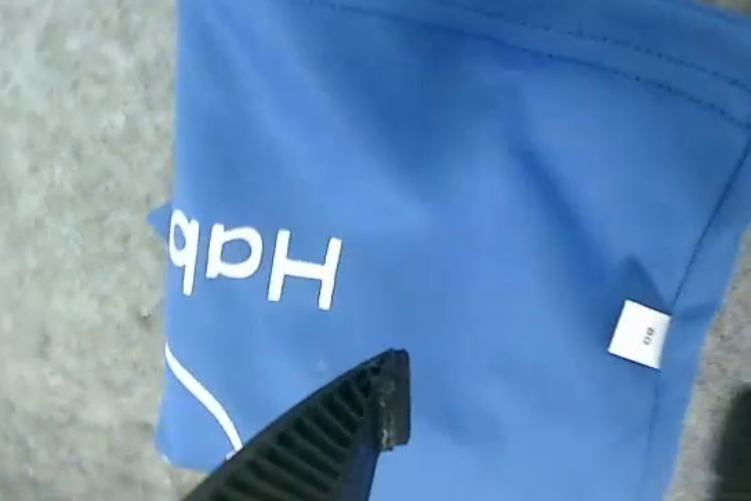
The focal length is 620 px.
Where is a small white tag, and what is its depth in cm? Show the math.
Pixel: (642, 327)
Edge pixels: (632, 361), (651, 309)
Apparent span = √((651 - 632)² + (361 - 309)²) = 55 px
Physical span ≈ 1.7 cm
Depth = focal length · physical span / apparent span = 620 · 1.7 / 55 = 19.2 cm
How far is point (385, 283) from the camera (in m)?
0.19
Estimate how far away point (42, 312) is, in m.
0.20
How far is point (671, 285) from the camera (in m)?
0.18
